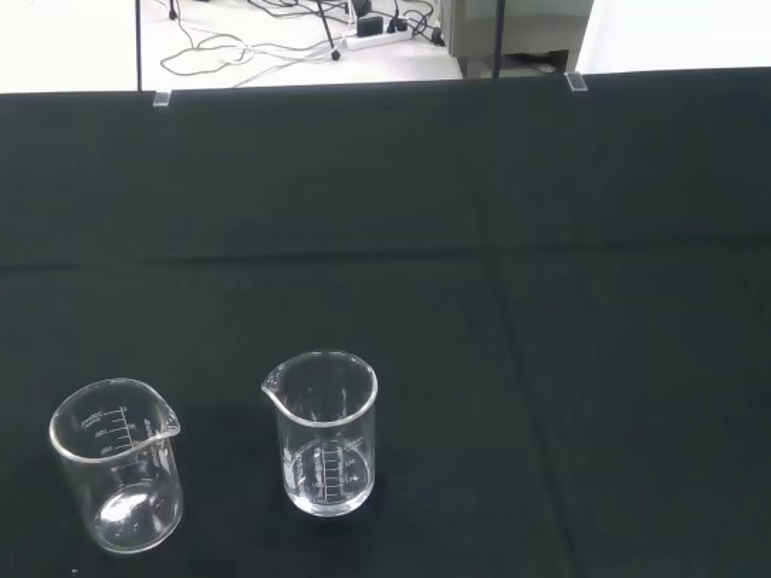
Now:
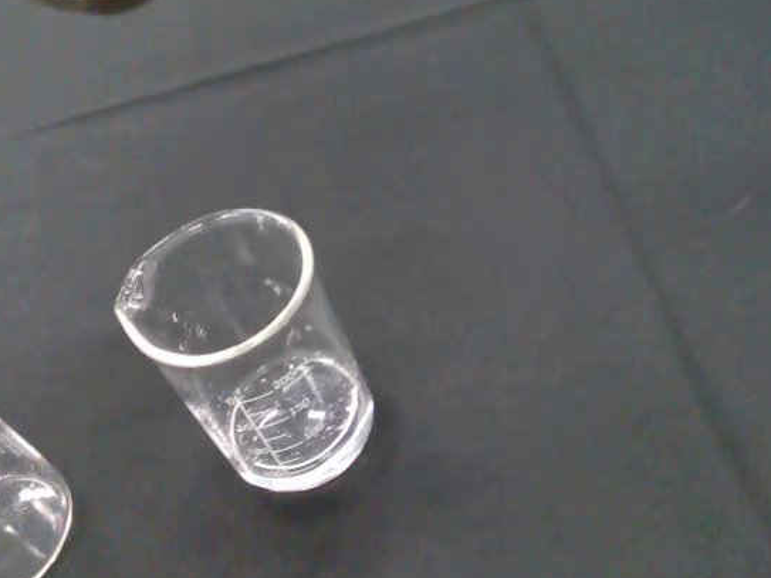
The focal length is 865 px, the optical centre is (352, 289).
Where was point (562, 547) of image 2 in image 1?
[472, 571]
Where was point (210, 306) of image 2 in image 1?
[306, 399]
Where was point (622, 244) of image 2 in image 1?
[527, 417]
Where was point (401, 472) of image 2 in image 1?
[386, 518]
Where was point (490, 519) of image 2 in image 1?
[435, 551]
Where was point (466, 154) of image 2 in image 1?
[443, 342]
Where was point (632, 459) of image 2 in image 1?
[516, 533]
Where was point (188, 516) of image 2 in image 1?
[256, 521]
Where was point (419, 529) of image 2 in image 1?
[394, 549]
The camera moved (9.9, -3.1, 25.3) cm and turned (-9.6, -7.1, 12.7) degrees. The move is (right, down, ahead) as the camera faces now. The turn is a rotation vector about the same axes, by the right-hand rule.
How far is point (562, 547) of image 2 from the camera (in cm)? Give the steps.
In image 1: (472, 571)
Lens distortion: small
Without the rotation = (472, 571) rotated by (9.6, 7.1, -12.7) degrees = (620, 380)
Disparity in y = 380 − 547 = -167 px
Pixels from centre = 380 − 289 = 91 px
Depth = (focal length × move down − pixels from centre × move ahead) / disparity = (865 × (-3.1) − 91 × 25.3) / (-167) = (-2681.5 − 2302.3) / (-167) = -4983.8 / (-167) = 29.8 cm
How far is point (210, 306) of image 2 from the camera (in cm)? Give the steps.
In image 1: (306, 399)
Lens distortion: small
Without the rotation = (306, 399) rotated by (9.6, 7.1, -12.7) degrees = (422, 250)
Disparity in x = 422 − 210 = 212 px
Pixels from centre = 422 − 352 = 70 px
Depth = (focal length × move right − pixels from centre × move ahead) / disparity = (865 × 9.9 − 70 × 25.3) / 212 = (8563.5 − 1771) / 212 = 6792.5 / 212 = 32.0 cm
